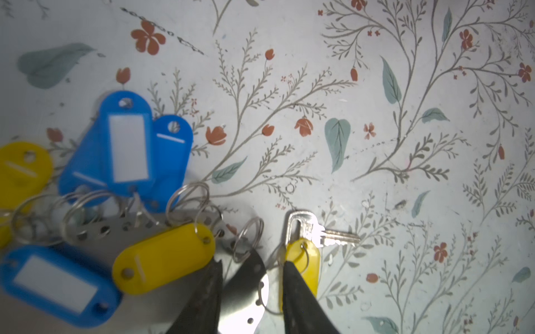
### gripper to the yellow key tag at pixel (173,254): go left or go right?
Left.

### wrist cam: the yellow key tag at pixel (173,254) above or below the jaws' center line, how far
Up 0.3 inches.

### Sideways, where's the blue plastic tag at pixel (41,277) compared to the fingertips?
Left 3.7 inches.

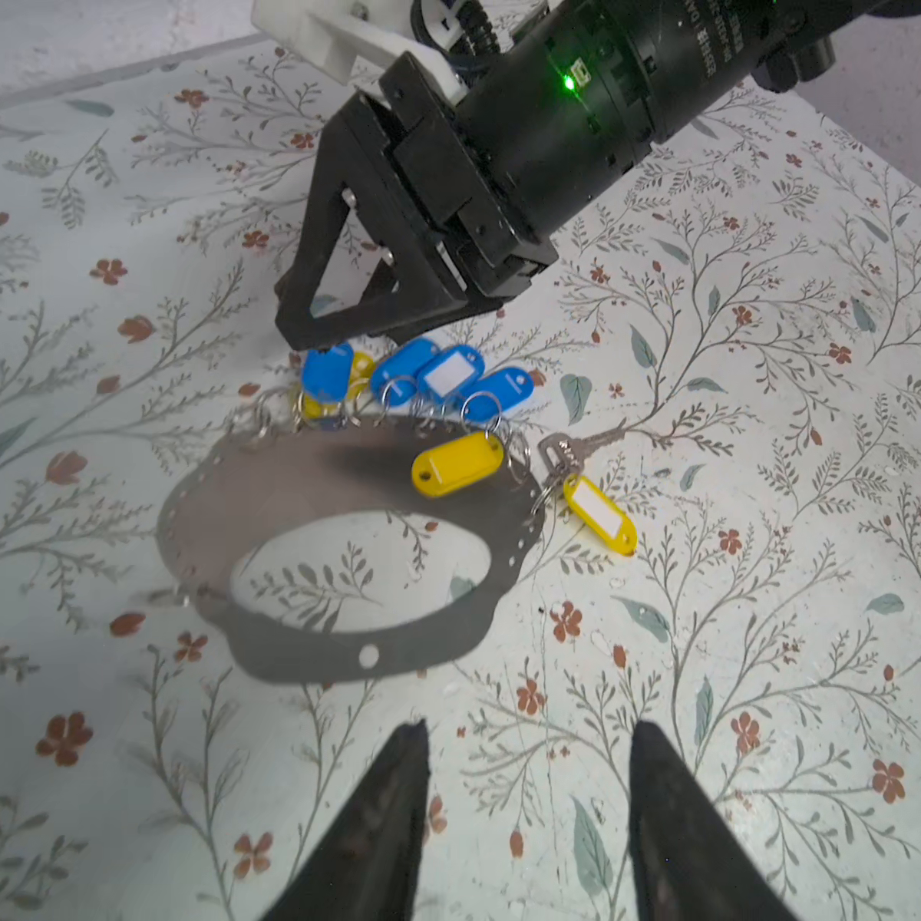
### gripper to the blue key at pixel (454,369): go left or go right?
Left.

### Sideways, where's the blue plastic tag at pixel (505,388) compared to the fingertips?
Left 0.3 inches.

